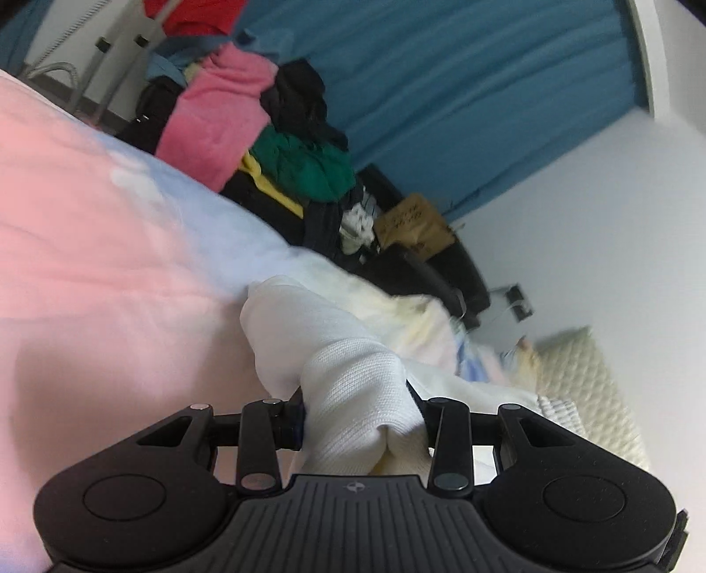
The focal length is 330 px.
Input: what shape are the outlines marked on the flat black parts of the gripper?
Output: round, like circles
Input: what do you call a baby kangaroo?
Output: a joey
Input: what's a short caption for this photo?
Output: gripper holding white fabric over a bed
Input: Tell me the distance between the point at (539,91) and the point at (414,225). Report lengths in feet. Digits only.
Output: 3.3
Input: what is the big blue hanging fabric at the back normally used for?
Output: covering a window
